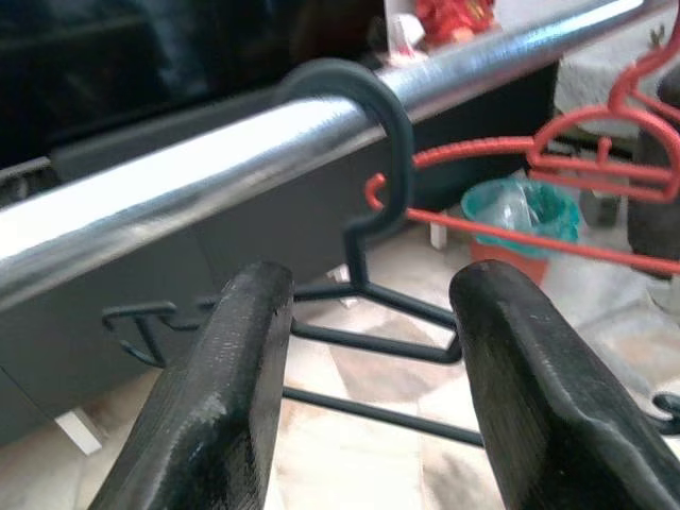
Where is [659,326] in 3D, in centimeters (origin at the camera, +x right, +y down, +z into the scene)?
(77.0, 17.6, 103.9)

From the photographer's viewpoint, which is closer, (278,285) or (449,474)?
(278,285)

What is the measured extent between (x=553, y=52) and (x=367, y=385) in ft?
3.022

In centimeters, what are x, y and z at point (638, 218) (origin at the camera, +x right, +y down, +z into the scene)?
(76.9, -9.5, 111.3)

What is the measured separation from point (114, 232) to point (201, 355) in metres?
0.061

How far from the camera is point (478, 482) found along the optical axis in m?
0.813

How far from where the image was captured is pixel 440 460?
0.854 m

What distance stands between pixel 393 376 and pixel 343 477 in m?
0.259

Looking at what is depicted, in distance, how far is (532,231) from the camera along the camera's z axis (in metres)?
1.004

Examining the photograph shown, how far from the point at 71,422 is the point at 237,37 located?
2.927 feet

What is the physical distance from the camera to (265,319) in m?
0.072

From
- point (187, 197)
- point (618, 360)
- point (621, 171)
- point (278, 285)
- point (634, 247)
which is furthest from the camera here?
point (634, 247)

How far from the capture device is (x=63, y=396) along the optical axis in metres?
0.792

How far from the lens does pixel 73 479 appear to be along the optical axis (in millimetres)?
908

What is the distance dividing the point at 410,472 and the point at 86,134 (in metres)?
0.943

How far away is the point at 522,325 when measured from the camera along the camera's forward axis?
0.071m

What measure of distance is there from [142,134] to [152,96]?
12.5 centimetres

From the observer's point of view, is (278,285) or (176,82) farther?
(176,82)

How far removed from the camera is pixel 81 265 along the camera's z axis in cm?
11.0

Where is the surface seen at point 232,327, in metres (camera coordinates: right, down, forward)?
(-0.018, 0.012, 0.068)

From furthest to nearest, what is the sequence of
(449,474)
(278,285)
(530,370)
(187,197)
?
(449,474)
(187,197)
(278,285)
(530,370)

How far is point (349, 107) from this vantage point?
0.423ft

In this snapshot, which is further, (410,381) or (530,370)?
(410,381)
